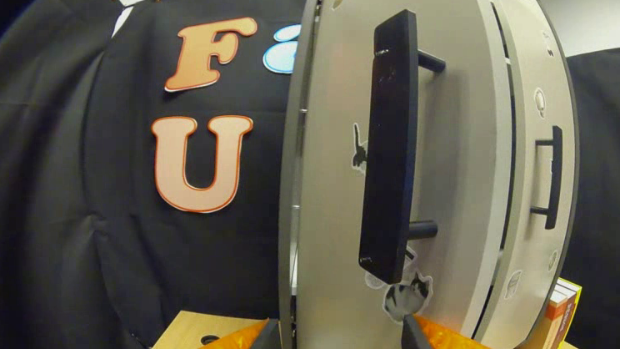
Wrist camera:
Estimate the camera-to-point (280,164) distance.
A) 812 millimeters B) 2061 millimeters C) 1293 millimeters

A) 812 millimeters

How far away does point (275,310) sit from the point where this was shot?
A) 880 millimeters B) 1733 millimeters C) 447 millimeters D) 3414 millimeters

A) 880 millimeters

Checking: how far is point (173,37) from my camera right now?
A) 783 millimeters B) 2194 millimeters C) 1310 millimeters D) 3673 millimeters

A) 783 millimeters

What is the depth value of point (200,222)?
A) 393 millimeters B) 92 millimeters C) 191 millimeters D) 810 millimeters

D) 810 millimeters

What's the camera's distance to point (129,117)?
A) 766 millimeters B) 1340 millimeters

A) 766 millimeters

